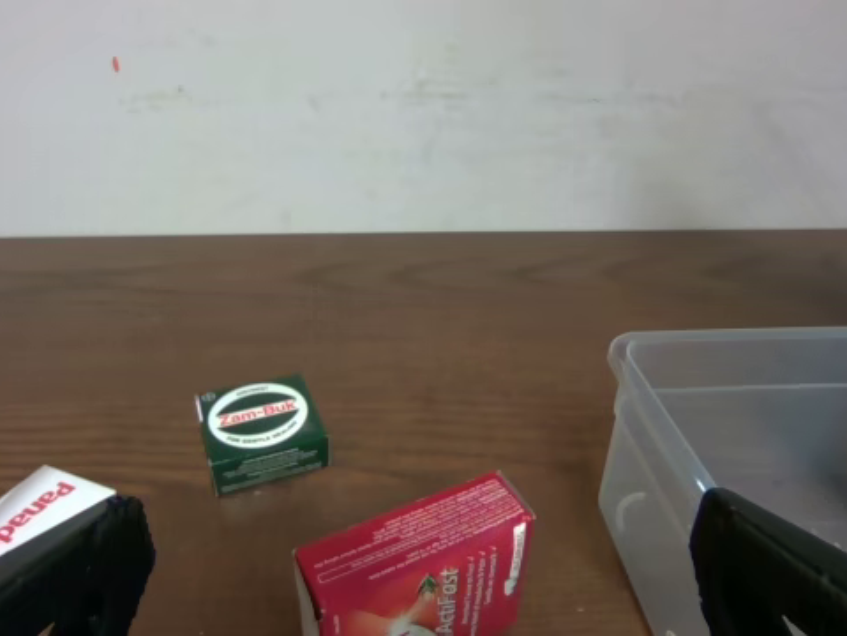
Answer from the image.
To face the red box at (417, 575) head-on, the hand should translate 0.003 meters to the right and 0.092 meters down.
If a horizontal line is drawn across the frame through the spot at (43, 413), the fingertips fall below it.
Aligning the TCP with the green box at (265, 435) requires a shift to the left.
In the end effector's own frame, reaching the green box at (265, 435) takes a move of 0.078 meters to the left, 0.123 meters down and 0.182 meters forward.
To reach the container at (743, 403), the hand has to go right.
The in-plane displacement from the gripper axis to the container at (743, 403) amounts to 0.170 meters to the right and 0.094 meters down.
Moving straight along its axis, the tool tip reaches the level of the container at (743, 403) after 0.171 meters.
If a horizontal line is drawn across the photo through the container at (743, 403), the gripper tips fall below it.
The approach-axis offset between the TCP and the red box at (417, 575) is 0.066 meters.
